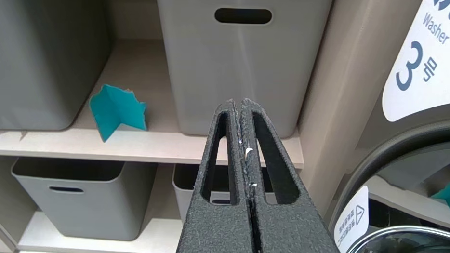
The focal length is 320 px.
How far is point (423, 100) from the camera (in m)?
0.229
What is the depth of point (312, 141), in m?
0.527
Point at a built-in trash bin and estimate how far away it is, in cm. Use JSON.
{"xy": [90, 193], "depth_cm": 71.3}
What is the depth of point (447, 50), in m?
0.205
